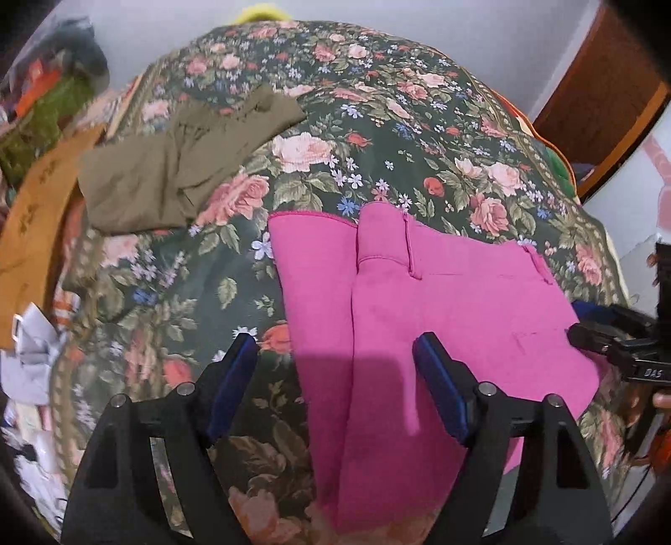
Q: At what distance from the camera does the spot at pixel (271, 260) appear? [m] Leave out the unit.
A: 0.160
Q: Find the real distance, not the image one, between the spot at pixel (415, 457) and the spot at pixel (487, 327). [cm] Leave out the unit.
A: 8.6
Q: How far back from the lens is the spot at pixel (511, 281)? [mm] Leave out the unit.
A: 164
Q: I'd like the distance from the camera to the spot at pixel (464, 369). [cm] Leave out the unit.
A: 8.1
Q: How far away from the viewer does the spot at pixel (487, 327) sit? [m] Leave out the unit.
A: 0.131
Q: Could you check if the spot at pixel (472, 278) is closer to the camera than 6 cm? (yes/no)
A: No
